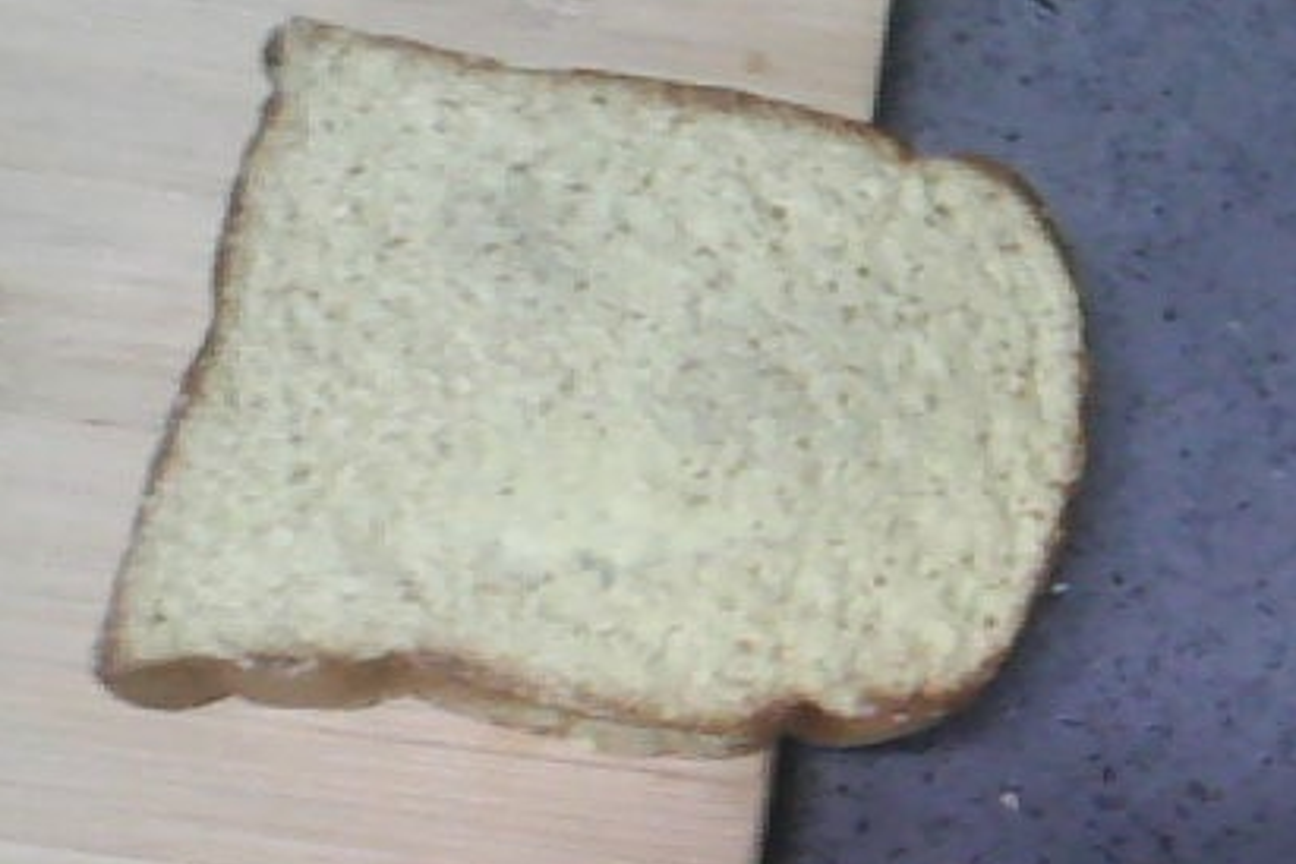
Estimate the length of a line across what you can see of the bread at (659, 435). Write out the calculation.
Actual size ≈ 13.9 cm
Opposite edges: (195, 358), (1063, 502)
Size in the image = √((1063 − 195)² + (502 − 358)²) = 880 px
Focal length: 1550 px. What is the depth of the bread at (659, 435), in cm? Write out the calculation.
Distance = focal length × actual size / size in the image = 1550 × 13.9 / 880 = 24.5 cm
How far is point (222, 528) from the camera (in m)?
0.24
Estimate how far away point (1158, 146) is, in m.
0.31
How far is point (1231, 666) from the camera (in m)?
0.28
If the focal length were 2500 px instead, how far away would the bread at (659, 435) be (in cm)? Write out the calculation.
Distance = focal length × actual size / size in the image = 2500 × 13.9 / 880 = 39.5 cm
